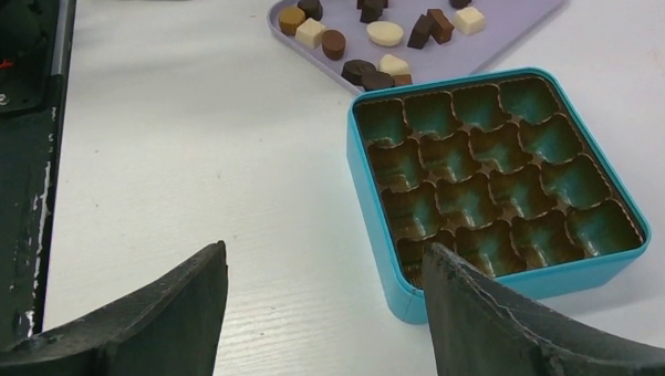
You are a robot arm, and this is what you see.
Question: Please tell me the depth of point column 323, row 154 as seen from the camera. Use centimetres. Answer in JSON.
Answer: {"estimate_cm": 44.1}

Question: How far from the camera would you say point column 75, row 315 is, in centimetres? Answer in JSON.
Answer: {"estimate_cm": 35.7}

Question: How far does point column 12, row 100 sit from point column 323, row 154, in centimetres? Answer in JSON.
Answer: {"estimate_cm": 31.2}

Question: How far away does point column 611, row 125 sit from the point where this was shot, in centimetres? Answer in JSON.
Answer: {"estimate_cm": 45.9}

